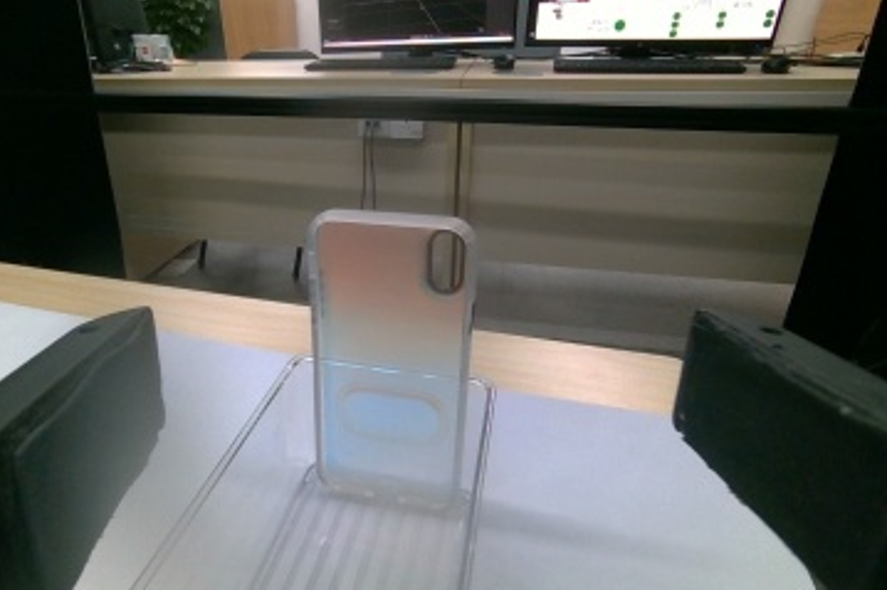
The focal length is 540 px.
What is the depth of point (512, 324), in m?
1.721
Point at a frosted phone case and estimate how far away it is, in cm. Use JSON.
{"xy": [391, 260], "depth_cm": 23.4}
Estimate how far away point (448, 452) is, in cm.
26.5
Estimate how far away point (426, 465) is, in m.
0.271
